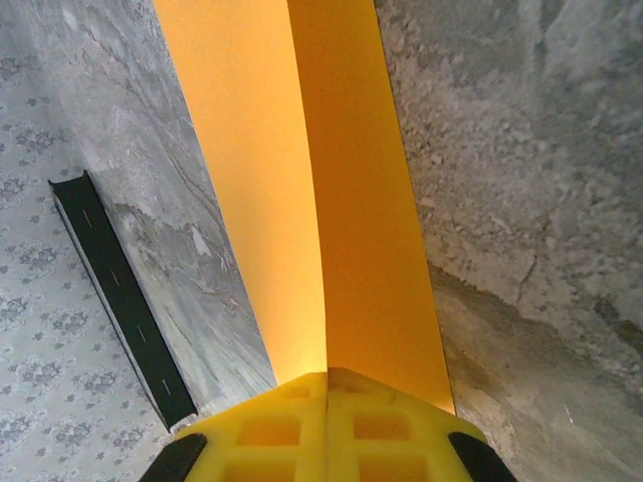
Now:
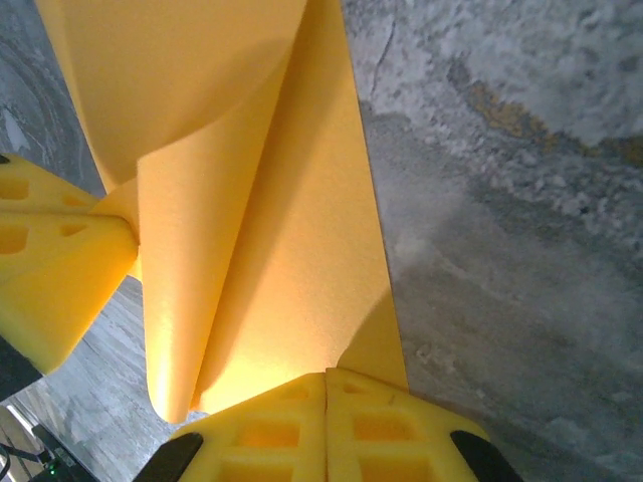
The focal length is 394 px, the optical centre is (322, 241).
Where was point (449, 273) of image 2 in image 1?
[613, 464]
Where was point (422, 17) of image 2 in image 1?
[564, 259]
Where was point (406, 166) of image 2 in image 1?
[556, 364]
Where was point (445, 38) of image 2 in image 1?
[589, 280]
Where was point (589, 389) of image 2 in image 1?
out of view
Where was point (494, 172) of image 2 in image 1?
out of view
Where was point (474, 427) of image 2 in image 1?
on the gripper
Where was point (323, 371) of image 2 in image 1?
moved
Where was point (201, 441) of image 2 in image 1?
on the gripper
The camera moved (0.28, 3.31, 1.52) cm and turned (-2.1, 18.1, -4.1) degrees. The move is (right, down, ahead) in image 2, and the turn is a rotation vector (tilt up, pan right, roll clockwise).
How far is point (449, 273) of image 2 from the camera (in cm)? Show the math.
Same point in image 1: (613, 464)
Lens distortion: small
Without the rotation = (613, 464) rotated by (2.1, -18.1, 4.1) degrees = (437, 427)
Shift in y = 427 - 273 = 154 px
Pixels from centre = 427 - 241 = 186 px
Depth = (focal length * move down - pixels from centre * move ahead) / shift = (394 * 3.31 - 186 * 1.52) / 154 = (1304.14 - 282.72) / 154 = 1021.42 / 154 = 6.6 cm
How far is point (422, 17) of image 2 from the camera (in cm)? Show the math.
Same point in image 1: (564, 259)
Lens distortion: small
Without the rotation = (564, 259) rotated by (2.1, -18.1, 4.1) degrees = (415, 254)
Shift in y = 254 - 17 = 237 px
Pixels from centre = 254 - 241 = 13 px
Depth = (focal length * move down - pixels from centre * move ahead) / shift = (394 * 3.31 - 13 * 1.52) / 237 = (1304.14 - 19.76) / 237 = 1284.38 / 237 = 5.4 cm
